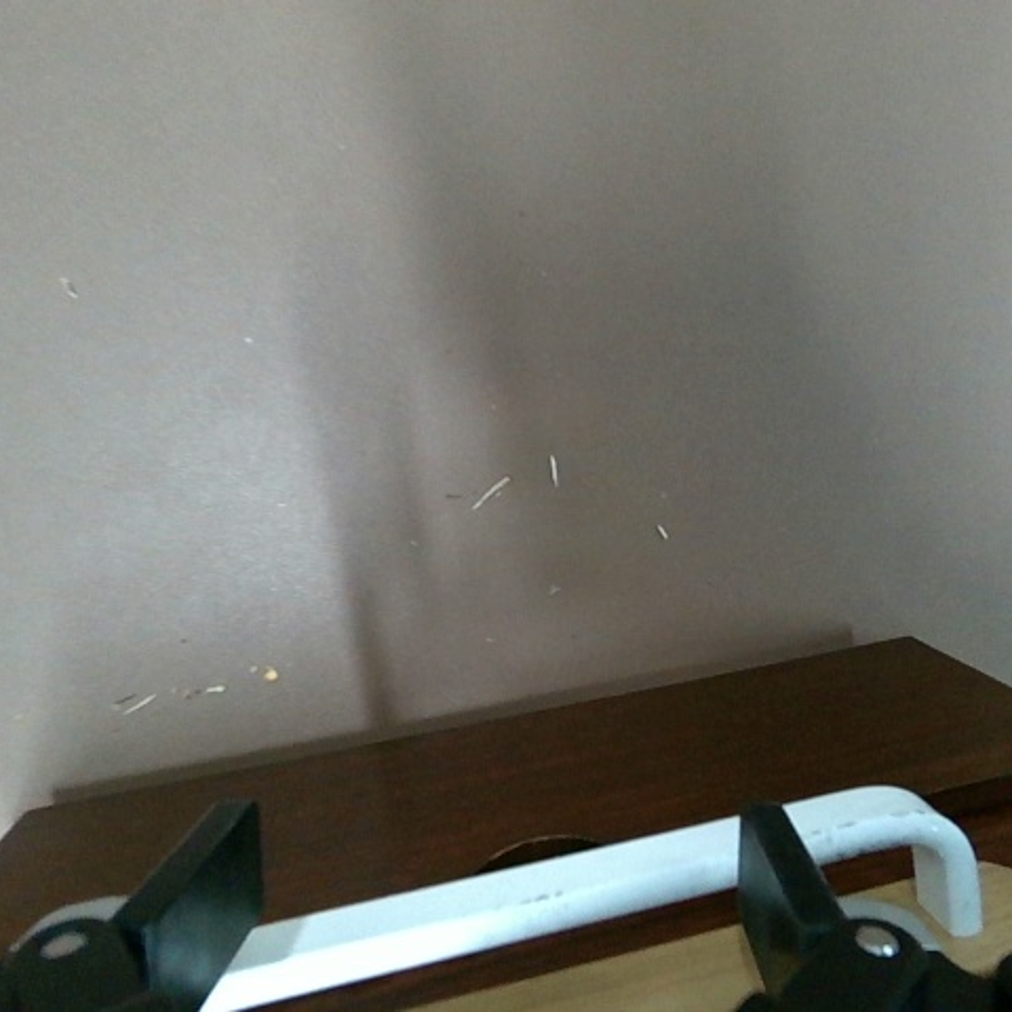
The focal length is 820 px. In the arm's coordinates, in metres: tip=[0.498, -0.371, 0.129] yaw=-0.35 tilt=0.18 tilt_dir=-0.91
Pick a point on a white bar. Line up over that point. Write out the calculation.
White bar: at (399, 932)
Where the gripper would land: (465, 619)
Offset right in the picture: about -0.020 m
Offset up in the picture: about -0.009 m
Picture right, in the arm's axes = (cos(yaw), sin(yaw)) = (cos(-0.35), sin(-0.35)) = (0.939, -0.343)
Picture up, in the arm's axes = (-sin(yaw), cos(yaw)) = (0.343, 0.939)
Move = offset right * picture right + offset up * picture up = -0.020 * (0.939, -0.343) + (-0.009) * (0.343, 0.939) = (-0.022, -0.002) m
Goal = tip + move = (0.498, -0.371) + (-0.022, -0.002) = (0.476, -0.373) m
Length of the move = sqrt((-0.022)^2 + (-0.002)^2) = 0.022 m
Lined up before the move (within 0.02 m)? 0.022 >= 0.02, so no
